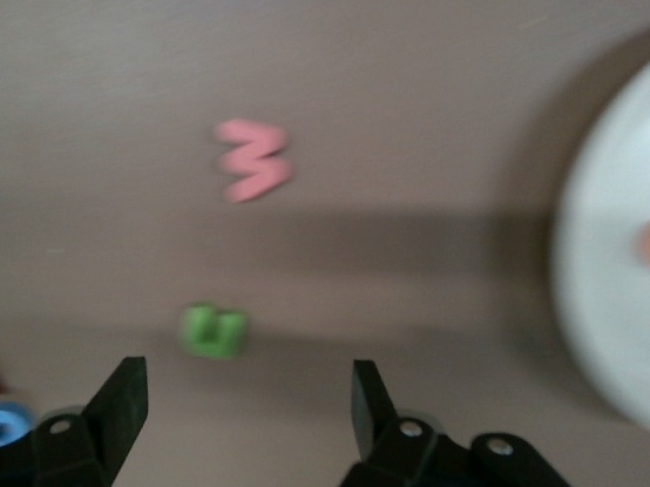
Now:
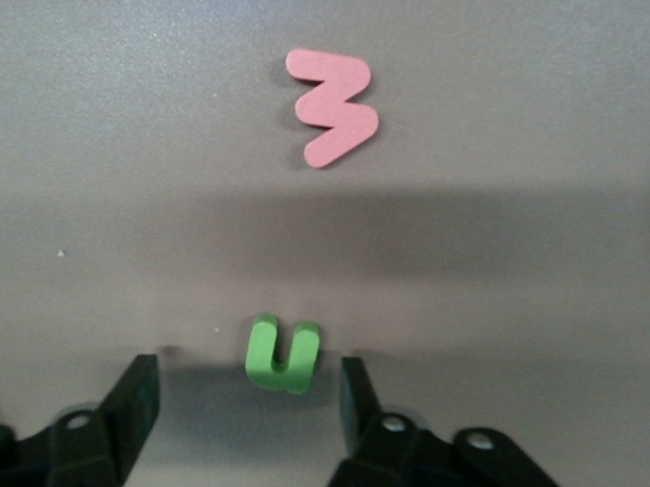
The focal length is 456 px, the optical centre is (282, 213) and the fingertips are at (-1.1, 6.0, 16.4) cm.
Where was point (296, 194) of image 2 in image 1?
[226, 218]
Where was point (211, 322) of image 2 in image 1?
[161, 305]
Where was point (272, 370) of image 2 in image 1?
[206, 343]
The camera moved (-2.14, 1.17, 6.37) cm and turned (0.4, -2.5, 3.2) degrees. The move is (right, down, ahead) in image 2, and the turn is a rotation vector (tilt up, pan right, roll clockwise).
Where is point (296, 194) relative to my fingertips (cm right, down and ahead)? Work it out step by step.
In image 1: (226, 218)
Lens distortion: small
Without the rotation = (226, 218) rotated by (-0.4, 2.5, -3.2) degrees = (247, 224)
Shift in x = 247 - 296 = -49 px
Pixels from centre = 247 - 282 = -35 px
Depth = (focal length * move right - pixels from centre * move ahead) / shift = (456 * (-2.14) - (-35) * 6.37) / (-49) = (-975.84 - (-222.95)) / (-49) = -752.89 / (-49) = 15.4 cm
Right of the camera = (x - centre x) * depth / focal length = (296 - 282) * 15.4 / 456 = 0.5 cm
Down from the camera = (y - centre y) * depth / focal length = (194 - 213) * 15.4 / 456 = -0.6 cm
From the fingertips = (right, down, depth) - fingertips = (0.5, -0.6, 15.4) - (-1.1, 6.0, 16.4) = (1.6, -6.6, -1.0) cm
Between the fingers? no
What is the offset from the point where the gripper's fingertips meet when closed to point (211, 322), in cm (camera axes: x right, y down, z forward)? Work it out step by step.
In image 1: (161, 305)
Lens distortion: small
Without the rotation = (161, 305) rotated by (-0.4, 2.5, -3.2) degrees = (187, 313)
Shift in x = 187 - 211 = -24 px
Pixels from centre = 187 - 282 = -95 px
Depth = (focal length * move right - pixels from centre * move ahead) / shift = (456 * (-2.14) - (-95) * 6.37) / (-24) = (-975.84 - (-605.15)) / (-24) = -370.69 / (-24) = 15.4 cm
Right of the camera = (x - centre x) * depth / focal length = (211 - 282) * 15.4 / 456 = -2.4 cm
Down from the camera = (y - centre y) * depth / focal length = (322 - 213) * 15.4 / 456 = 3.7 cm
From the fingertips = (right, down, depth) - fingertips = (-2.4, 3.7, 15.4) - (-1.1, 6.0, 16.4) = (-1.3, -2.3, -1.0) cm
Between the fingers? no
